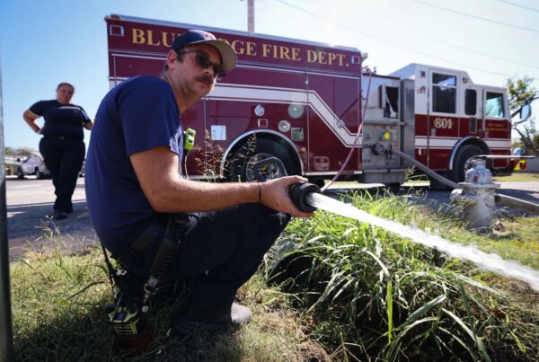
i need the depth for the man's black boot at 211,318
=> 1.31 m.
the man's black boot at 211,318, width
=> 0.09 m.
Of the sunglasses at 206,63 and the man kneeling in grass at 169,198, which is a longer way from the camera?
=> The sunglasses.
